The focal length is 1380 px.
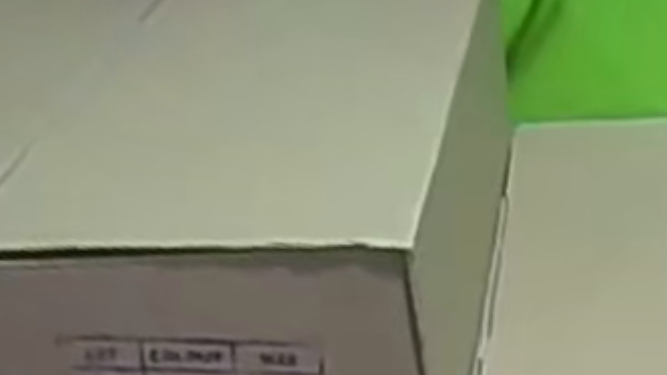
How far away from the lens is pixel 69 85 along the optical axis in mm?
543

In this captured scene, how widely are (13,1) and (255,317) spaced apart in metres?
0.255

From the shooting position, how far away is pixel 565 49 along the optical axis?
65.1 cm

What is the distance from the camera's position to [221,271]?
0.392 m

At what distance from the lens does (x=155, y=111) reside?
540 mm

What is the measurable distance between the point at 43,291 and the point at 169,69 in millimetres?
175

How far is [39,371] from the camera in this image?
0.419 m

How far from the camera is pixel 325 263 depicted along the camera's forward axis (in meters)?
0.381

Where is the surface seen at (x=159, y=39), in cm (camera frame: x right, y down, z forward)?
(-7.1, -6.0, 57.1)

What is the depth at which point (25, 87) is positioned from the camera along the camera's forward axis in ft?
1.759

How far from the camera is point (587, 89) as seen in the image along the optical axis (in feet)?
2.157

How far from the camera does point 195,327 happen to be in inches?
15.78

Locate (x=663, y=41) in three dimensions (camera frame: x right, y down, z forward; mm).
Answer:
(154, -68, 639)

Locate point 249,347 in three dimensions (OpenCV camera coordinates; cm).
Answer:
(-2.4, 4.7, 40.2)
